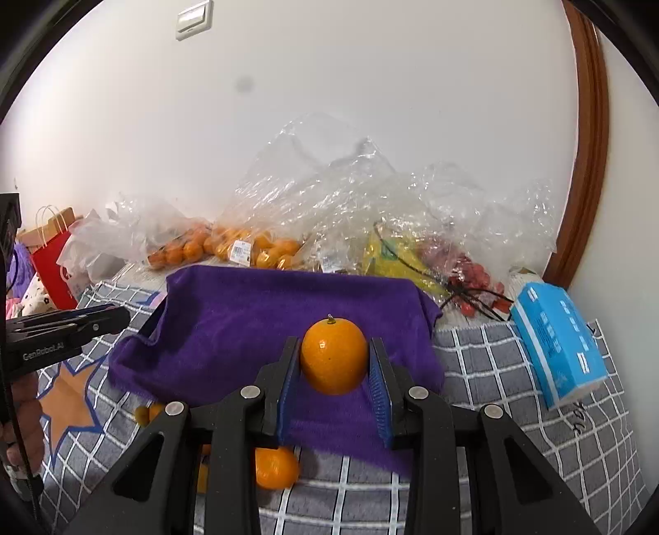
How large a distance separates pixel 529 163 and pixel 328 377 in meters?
0.505

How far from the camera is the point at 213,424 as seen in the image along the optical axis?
0.062m

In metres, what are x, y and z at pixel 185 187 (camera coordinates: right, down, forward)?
(-0.321, -0.200, 0.452)

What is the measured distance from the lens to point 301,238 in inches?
15.86

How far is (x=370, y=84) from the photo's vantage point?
315mm

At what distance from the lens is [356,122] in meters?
0.357

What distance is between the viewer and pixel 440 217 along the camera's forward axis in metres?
0.274

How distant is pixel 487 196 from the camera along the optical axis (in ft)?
1.268

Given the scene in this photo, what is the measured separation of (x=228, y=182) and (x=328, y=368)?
0.455m

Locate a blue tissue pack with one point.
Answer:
[556, 350]

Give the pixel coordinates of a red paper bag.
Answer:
[52,264]

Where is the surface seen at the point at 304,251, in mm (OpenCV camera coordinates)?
(-46, -44, 380)

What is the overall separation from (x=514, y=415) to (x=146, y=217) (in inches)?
21.84

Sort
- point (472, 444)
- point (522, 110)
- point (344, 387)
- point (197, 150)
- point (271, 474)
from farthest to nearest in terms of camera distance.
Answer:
point (197, 150), point (522, 110), point (271, 474), point (344, 387), point (472, 444)

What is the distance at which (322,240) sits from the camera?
1.241ft

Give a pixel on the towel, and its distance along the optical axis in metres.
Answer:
(264, 317), 0.313 metres

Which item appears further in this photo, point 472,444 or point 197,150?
point 197,150

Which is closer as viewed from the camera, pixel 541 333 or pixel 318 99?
pixel 541 333

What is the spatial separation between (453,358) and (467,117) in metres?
0.377

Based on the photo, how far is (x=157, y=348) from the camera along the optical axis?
0.247 m
